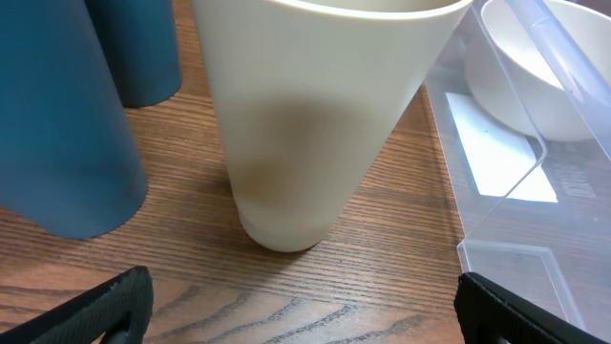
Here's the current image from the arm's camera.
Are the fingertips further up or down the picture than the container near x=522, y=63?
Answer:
down
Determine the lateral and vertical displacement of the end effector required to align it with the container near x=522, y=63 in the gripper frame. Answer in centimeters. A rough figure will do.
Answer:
right 13 cm / up 5 cm
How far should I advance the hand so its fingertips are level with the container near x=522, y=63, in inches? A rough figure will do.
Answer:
5 in
